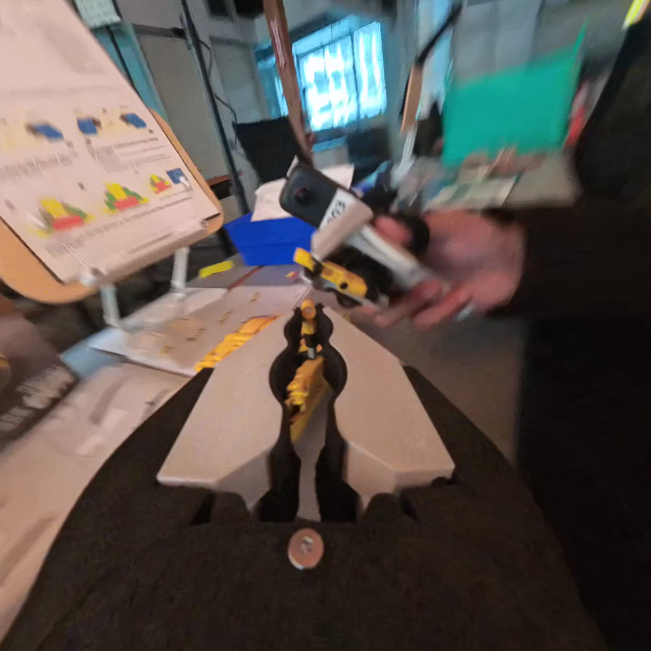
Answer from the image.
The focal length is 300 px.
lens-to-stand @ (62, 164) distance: 40 cm
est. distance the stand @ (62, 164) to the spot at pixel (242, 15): 626 cm
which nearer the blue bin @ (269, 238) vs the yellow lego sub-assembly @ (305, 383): the yellow lego sub-assembly
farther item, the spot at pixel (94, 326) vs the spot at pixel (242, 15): the spot at pixel (242, 15)
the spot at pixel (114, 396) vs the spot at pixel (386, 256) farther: the spot at pixel (114, 396)
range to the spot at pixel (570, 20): 454 cm
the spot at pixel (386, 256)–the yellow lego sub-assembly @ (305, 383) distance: 13 cm
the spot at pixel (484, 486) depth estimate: 6 cm
